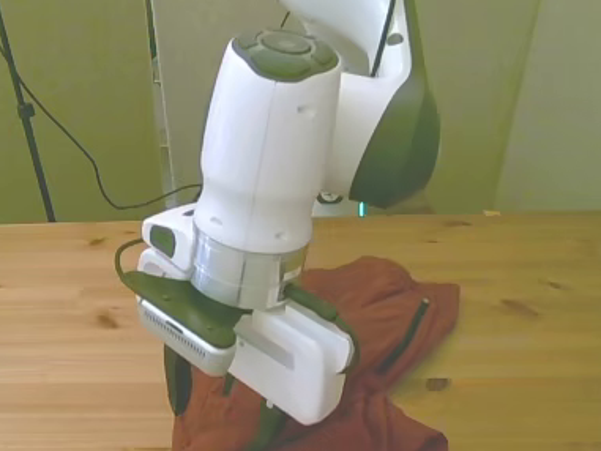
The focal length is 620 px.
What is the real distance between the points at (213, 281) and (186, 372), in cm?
15.6
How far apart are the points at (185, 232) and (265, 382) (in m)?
0.129
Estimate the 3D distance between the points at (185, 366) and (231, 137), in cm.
24.6
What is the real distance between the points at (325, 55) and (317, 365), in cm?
20.7
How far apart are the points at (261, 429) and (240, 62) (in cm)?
28.7
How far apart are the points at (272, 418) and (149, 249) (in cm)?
17.0
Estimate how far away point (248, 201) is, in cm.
40.6
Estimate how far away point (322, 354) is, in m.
0.433
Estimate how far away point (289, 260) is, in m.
0.437
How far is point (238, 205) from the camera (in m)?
0.411
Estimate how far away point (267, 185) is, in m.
0.397
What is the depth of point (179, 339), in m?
0.545
